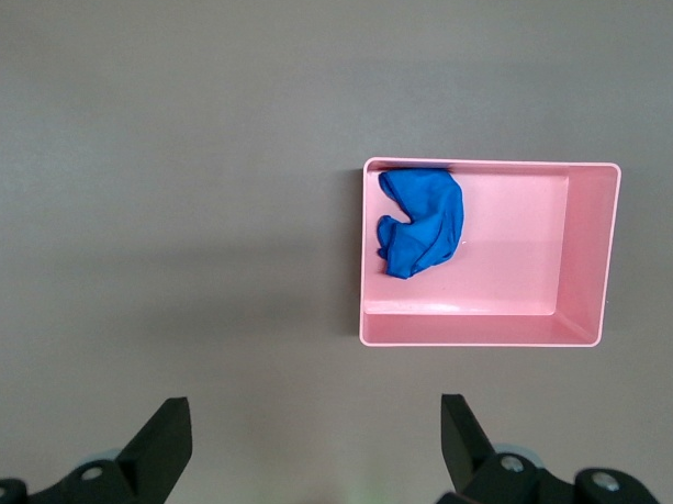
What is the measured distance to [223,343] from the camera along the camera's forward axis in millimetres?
662

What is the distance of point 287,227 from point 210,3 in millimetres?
323

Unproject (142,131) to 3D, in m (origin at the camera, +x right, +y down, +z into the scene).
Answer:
(-0.277, -0.172, 0.605)

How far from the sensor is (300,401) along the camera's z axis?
0.68 m

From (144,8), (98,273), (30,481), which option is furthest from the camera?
(30,481)

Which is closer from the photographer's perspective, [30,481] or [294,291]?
[294,291]

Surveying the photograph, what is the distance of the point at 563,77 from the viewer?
1.935 ft

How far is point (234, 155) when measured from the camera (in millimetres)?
611

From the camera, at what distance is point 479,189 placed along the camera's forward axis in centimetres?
61.8

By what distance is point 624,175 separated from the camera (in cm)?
61.4

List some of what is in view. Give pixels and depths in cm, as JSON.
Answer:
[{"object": "pink bin", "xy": [485, 331], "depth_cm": 60.1}, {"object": "blue cloth", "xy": [421, 234], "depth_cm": 58.3}]

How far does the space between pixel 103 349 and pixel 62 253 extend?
160mm

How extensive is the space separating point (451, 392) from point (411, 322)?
152mm

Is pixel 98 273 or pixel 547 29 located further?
pixel 98 273

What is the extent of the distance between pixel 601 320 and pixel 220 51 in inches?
24.85

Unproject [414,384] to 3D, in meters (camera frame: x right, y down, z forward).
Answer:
(0.124, 0.211, 0.675)

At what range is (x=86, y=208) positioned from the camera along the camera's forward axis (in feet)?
2.05

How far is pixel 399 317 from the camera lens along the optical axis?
25.14 inches
